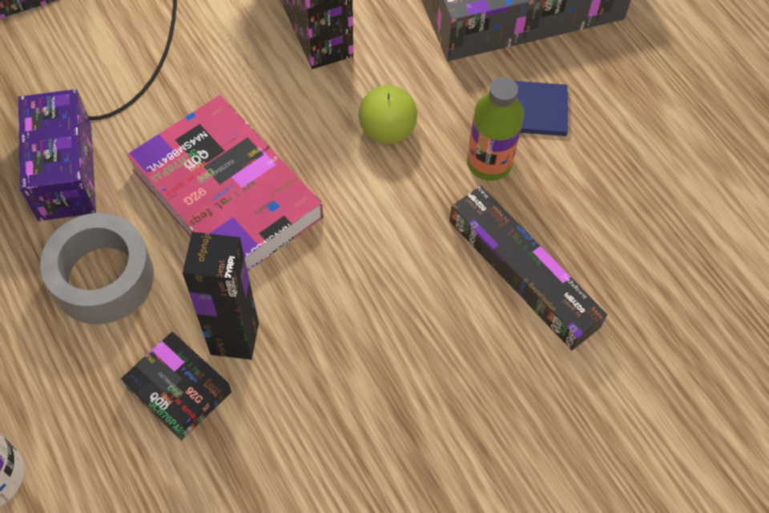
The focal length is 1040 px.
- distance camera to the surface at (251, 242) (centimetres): 115
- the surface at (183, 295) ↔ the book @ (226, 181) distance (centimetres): 14
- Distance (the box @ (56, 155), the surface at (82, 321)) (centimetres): 19
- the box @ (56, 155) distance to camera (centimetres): 115
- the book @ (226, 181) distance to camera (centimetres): 119
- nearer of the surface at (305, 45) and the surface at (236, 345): surface at (236, 345)
